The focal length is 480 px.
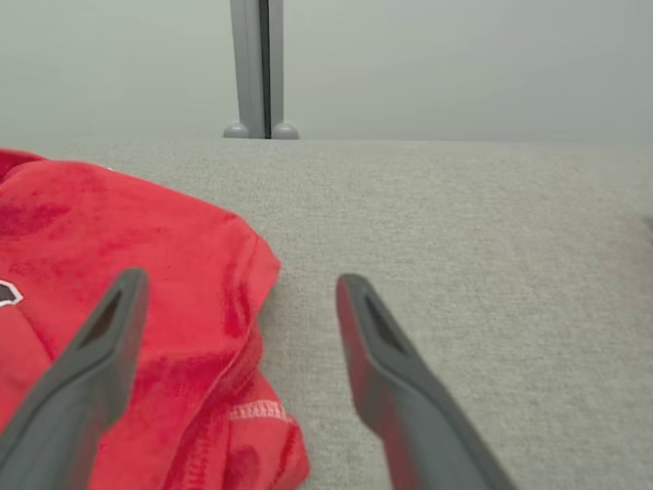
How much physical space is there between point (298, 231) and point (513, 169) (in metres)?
0.172

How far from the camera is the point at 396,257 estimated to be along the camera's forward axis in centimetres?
26.8

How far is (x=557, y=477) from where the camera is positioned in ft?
0.595

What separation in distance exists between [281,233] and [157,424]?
0.142 m

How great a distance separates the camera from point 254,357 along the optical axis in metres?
0.179

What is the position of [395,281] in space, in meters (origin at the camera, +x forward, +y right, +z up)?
(0.252, 0.034, -0.018)

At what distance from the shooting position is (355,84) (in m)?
0.643

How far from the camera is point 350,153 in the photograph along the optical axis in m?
0.384

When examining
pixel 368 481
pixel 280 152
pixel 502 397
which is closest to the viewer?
pixel 368 481

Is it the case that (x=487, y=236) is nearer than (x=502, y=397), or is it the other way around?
(x=502, y=397)

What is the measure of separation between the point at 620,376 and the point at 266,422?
15.3 centimetres

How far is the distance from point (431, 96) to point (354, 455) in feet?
1.818

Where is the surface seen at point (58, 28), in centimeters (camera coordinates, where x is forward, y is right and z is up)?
(59.7, -35.8, 29.3)

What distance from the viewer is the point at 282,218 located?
292 millimetres

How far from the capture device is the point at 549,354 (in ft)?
0.736

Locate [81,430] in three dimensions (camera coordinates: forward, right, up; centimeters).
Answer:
(6.5, -3.6, -2.8)

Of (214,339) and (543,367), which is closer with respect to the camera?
(214,339)

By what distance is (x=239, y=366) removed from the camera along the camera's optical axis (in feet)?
0.556

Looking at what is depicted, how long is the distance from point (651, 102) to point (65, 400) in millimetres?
745

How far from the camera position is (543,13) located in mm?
585

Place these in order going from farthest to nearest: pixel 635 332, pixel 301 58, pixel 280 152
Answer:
1. pixel 301 58
2. pixel 280 152
3. pixel 635 332

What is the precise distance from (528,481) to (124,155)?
33.7cm
